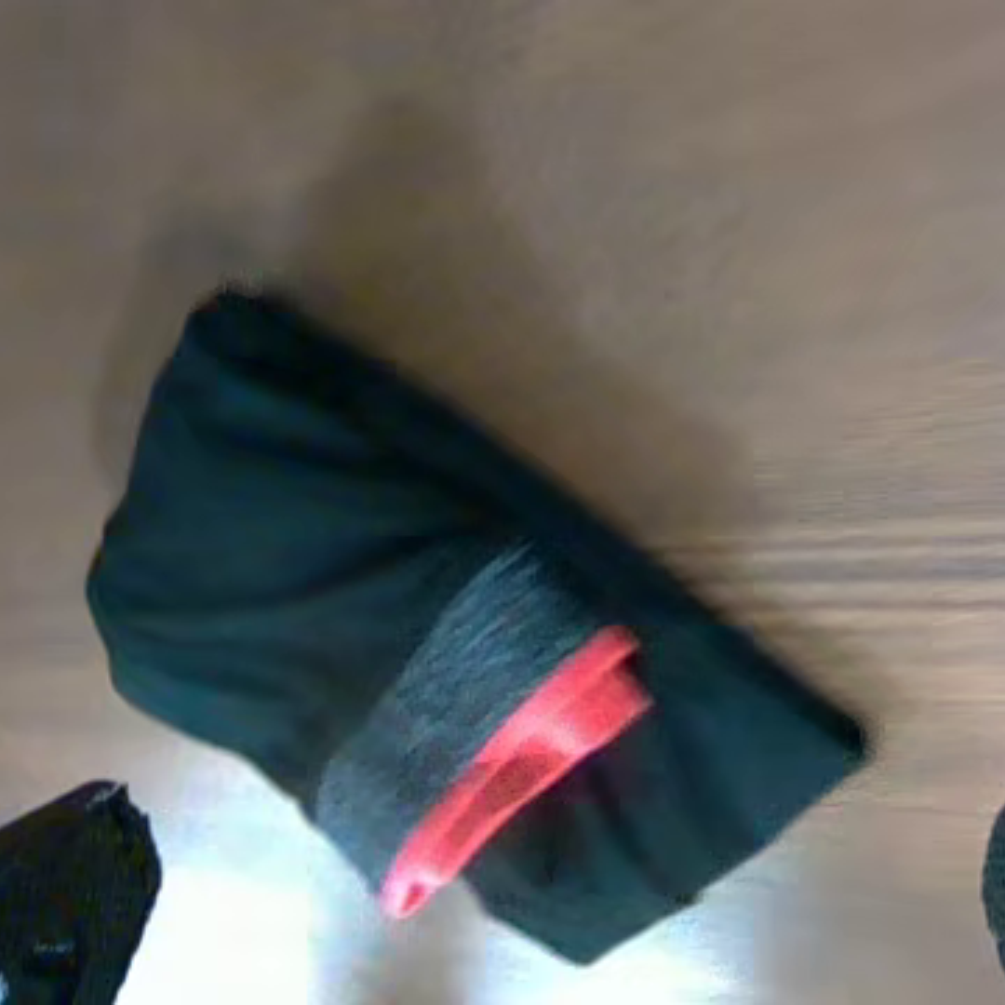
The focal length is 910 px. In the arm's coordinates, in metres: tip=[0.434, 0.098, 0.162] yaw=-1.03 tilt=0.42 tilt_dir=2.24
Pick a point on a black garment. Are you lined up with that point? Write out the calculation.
Black garment: at (325, 503)
Where the gripper would land: (838, 358)
Gap right in the image ≈ -0.136 m
Gap up in the image ≈ -0.050 m
Image right, in the arm's axes = (cos(yaw), sin(yaw)) = (cos(-1.03), sin(-1.03)) = (0.515, -0.857)
Image up, in the arm's axes = (-sin(yaw), cos(yaw)) = (0.857, 0.515)
Move = gap right · image right + gap up · image up = -0.136 · (0.515, -0.857) + (-0.050) · (0.857, 0.515) = (-0.113, 0.091) m
Target = tip + move = (0.434, 0.098) + (-0.113, 0.091) = (0.321, 0.189) m
Length of the move = √((-0.113)² + 0.091²) = 0.145 m
Lined up (within 0.02 m)? 0.145 ≥ 0.02, so no
